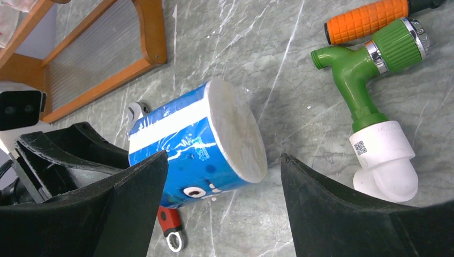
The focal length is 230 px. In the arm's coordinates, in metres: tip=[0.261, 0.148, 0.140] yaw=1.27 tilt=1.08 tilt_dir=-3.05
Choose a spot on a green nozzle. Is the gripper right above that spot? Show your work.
Green nozzle: pixel (398, 46)
Where the gripper would land: (295, 152)
Offset right in the picture ≈ 0.097 m
Offset up in the picture ≈ 0.082 m
Picture right, in the arm's axes = (cos(yaw), sin(yaw)) = (cos(1.27), sin(1.27)) = (0.296, 0.955)
Picture up, in the arm's axes = (-sin(yaw), cos(yaw)) = (-0.955, 0.296)
Move = offset right * picture right + offset up * picture up = 0.097 * (0.296, 0.955) + 0.082 * (-0.955, 0.296) = (-0.050, 0.117) m
Goal = tip + move = (0.261, 0.148) + (-0.050, 0.117) = (0.211, 0.265) m
Length of the move = sqrt((-0.050)^2 + 0.117^2) = 0.127 m
Lined up (within 0.02 m)? 0.127 >= 0.02, so no
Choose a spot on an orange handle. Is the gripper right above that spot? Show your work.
Orange handle: pixel (356, 23)
Where the gripper would land: (295, 152)
Offset right in the picture ≈ 0.068 m
Offset up in the picture ≈ 0.114 m
Picture right, in the arm's axes = (cos(yaw), sin(yaw)) = (cos(1.27), sin(1.27)) = (0.296, 0.955)
Picture up, in the arm's axes = (-sin(yaw), cos(yaw)) = (-0.955, 0.296)
Move = offset right * picture right + offset up * picture up = 0.068 * (0.296, 0.955) + 0.114 * (-0.955, 0.296) = (-0.089, 0.099) m
Goal = tip + move = (0.261, 0.148) + (-0.089, 0.099) = (0.172, 0.247) m
Length of the move = sqrt((-0.089)^2 + 0.099^2) = 0.133 m
Lined up (within 0.02 m)? 0.133 >= 0.02, so no
